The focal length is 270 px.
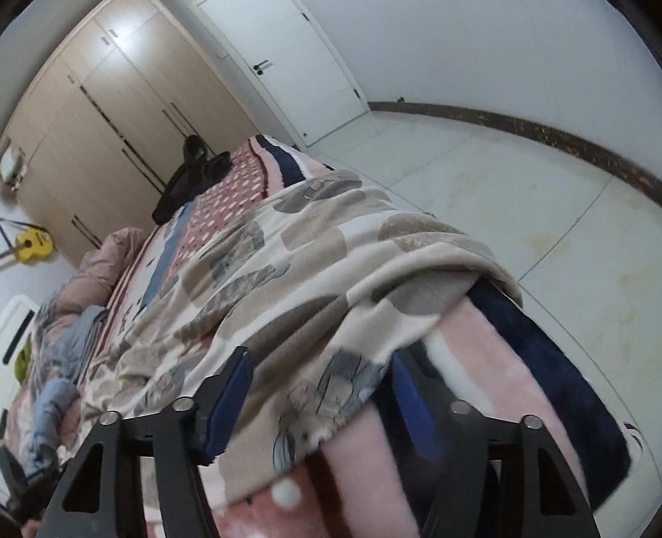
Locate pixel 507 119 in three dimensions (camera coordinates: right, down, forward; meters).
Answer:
(0.926, -0.794, 1.030)

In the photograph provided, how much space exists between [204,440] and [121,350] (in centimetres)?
40.9

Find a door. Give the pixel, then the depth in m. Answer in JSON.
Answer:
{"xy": [290, 55], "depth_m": 1.940}

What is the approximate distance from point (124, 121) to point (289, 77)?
150.8cm

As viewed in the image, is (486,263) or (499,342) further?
(486,263)

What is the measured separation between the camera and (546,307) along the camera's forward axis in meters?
0.522

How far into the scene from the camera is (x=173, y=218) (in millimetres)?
935

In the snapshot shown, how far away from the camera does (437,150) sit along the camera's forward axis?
127.5cm

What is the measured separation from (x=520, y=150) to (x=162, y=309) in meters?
1.424

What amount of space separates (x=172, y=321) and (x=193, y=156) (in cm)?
77.3

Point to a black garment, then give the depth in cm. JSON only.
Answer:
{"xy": [193, 178], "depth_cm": 85.0}

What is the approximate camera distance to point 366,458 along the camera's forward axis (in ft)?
0.298

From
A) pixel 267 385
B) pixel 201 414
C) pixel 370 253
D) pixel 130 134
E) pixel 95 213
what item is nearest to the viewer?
pixel 201 414

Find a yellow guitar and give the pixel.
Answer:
(22, 248)

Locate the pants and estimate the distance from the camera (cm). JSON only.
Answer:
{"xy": [290, 266], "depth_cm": 18.8}

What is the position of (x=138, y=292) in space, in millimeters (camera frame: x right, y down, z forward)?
(-473, 53, 541)

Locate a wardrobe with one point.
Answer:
(106, 116)

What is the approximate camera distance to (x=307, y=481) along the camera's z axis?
93mm

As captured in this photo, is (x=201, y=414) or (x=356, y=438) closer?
(x=201, y=414)

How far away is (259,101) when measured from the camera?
2.120 metres

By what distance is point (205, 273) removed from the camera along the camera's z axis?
289 millimetres

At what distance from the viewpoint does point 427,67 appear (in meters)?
1.294
